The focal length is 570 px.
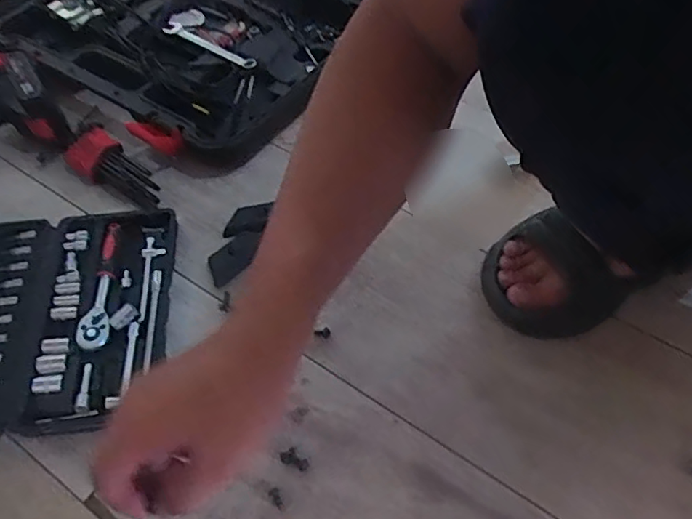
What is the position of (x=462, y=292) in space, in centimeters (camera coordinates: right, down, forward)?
(11.6, 3.3, 57.0)

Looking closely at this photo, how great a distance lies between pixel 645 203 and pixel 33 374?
0.506 metres

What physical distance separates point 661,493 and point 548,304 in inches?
6.78

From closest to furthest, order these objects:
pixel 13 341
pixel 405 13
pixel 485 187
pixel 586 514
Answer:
pixel 405 13, pixel 586 514, pixel 13 341, pixel 485 187

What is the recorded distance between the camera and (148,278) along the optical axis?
54.5cm

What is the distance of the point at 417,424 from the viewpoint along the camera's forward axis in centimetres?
48.1

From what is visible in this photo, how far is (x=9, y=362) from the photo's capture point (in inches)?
19.48

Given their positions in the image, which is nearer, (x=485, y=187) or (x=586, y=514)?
(x=586, y=514)

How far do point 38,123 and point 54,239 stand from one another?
15.6 centimetres

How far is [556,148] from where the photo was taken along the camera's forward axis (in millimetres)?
393

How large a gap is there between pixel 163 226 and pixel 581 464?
440mm

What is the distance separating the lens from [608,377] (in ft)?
1.654

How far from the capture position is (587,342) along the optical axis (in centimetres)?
52.5

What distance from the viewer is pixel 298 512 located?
44.3cm

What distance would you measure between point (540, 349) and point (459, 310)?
8.3cm

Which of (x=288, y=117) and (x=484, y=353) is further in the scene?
(x=288, y=117)

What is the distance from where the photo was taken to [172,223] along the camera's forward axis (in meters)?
0.585

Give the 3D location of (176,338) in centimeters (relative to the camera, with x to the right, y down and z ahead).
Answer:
(-15.3, 7.1, 51.8)

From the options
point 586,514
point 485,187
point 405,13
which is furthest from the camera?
point 485,187

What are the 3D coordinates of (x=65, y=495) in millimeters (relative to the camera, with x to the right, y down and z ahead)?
(-217, 182, 443)

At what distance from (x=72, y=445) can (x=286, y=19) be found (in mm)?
611

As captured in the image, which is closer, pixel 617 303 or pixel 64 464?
pixel 64 464

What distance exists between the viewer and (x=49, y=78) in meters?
0.656
